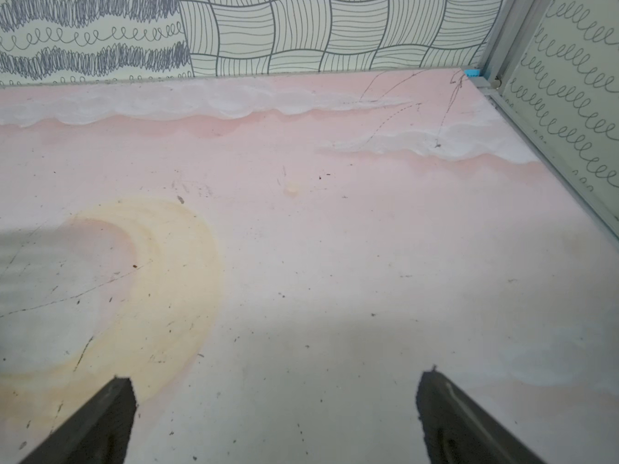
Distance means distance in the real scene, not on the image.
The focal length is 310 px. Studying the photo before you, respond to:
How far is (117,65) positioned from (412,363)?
440mm

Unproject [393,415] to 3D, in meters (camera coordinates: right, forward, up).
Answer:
(0.041, 0.165, -0.085)

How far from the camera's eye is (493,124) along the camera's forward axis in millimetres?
325

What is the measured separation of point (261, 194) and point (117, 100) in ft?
0.724

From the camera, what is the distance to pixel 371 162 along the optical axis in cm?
28.0

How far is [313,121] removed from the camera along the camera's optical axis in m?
0.313

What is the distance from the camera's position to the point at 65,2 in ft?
0.996

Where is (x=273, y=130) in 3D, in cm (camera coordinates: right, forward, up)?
(-3.7, 30.0, 9.4)

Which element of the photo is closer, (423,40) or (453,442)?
(453,442)

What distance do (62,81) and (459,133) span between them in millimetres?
470

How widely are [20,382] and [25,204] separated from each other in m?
0.141

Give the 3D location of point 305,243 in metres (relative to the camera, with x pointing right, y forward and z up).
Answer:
(-0.004, 0.223, -0.007)

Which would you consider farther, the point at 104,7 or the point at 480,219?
the point at 104,7

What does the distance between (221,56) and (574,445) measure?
1.429ft

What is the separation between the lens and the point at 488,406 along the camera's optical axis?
17.3cm

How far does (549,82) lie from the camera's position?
0.379 meters

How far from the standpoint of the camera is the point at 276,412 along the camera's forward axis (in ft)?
0.526

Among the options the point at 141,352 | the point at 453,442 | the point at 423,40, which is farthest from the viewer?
the point at 423,40

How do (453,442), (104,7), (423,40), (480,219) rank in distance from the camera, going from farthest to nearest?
1. (423,40)
2. (104,7)
3. (480,219)
4. (453,442)

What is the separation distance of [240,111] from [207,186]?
10.9 centimetres

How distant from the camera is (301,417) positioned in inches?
6.30

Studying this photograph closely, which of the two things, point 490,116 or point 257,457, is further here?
point 490,116

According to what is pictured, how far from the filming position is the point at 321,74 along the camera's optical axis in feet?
1.225
